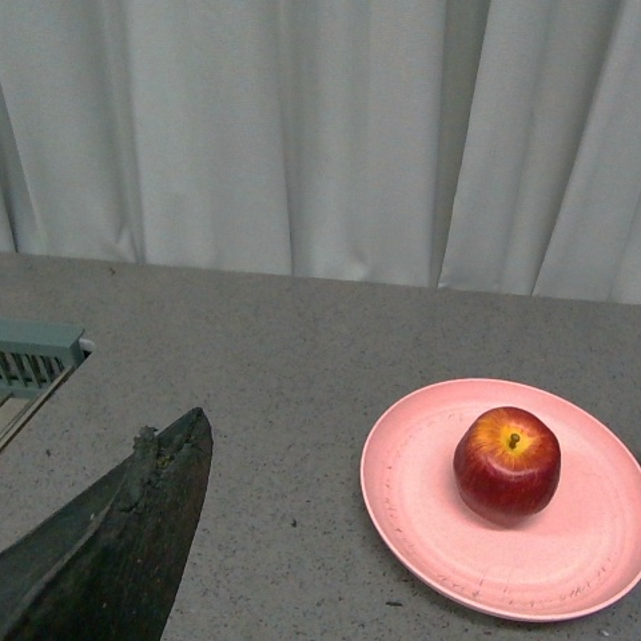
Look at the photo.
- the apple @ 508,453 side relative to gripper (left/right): right
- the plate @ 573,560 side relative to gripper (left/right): right
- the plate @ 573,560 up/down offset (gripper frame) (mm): down by 274
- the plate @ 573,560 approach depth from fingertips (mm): 172
